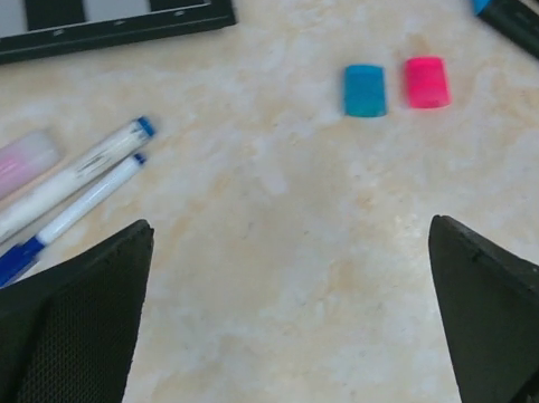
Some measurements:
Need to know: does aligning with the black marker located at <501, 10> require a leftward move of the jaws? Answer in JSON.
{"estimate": false}
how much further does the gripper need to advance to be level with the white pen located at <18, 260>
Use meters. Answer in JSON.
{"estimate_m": 0.046}
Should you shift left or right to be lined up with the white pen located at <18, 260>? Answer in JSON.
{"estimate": "left"}
